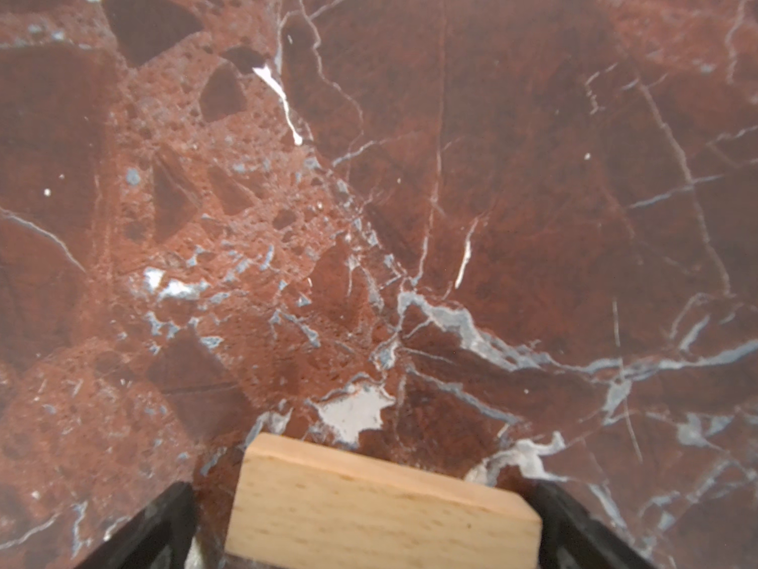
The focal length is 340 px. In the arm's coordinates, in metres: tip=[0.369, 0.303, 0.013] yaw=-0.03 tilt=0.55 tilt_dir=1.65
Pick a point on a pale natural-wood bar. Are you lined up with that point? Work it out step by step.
Pale natural-wood bar: at (379, 522)
Spot straight below the gripper: (354, 499)
Error right in the picture: about 0.007 m
Error up in the picture: about 0.000 m
Picture right, in the arm's axes = (cos(yaw), sin(yaw)) = (cos(-0.03), sin(-0.03)) = (1.000, -0.030)
Picture up, in the arm's axes = (-sin(yaw), cos(yaw)) = (0.030, 1.000)
Move = error right * picture right + error up * picture up = 0.007 * (1.000, -0.030) + 0.000 * (0.030, 1.000) = (0.007, 0.000) m
Goal = tip + move = (0.369, 0.303) + (0.007, 0.000) = (0.376, 0.303) m
Distance to move = sqrt(0.007^2 + 0.000^2) = 0.007 m
Lined up (within 0.02 m)? 0.007 < 0.02, so yes
